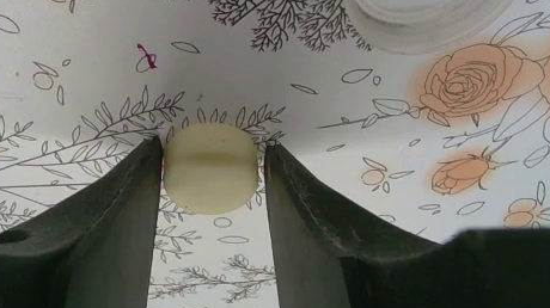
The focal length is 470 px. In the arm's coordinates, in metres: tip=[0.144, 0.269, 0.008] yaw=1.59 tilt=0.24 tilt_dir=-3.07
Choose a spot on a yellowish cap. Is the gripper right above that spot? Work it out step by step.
Yellowish cap: pixel (211, 165)
Going straight down, the gripper lands at: (212, 151)
Offset right in the image ≈ 0.000 m
Offset up in the image ≈ 0.005 m (measured parallel to the ground, though from here the point appears below the landing spot)
Image right, in the arm's axes = (cos(yaw), sin(yaw)) = (cos(1.59), sin(1.59)) = (-0.019, 1.000)
Image up, in the arm's axes = (-sin(yaw), cos(yaw)) = (-1.000, -0.019)
Move = offset right × image right + offset up × image up = 0.000 × (-0.019, 1.000) + 0.005 × (-1.000, -0.019) = (-0.005, 0.000) m
Target = tip + move = (0.144, 0.269) + (-0.005, 0.000) = (0.139, 0.269) m
Distance to move = √((-0.005)² + 0.000²) = 0.005 m
Lined up (within 0.02 m)? 0.005 < 0.02, so yes
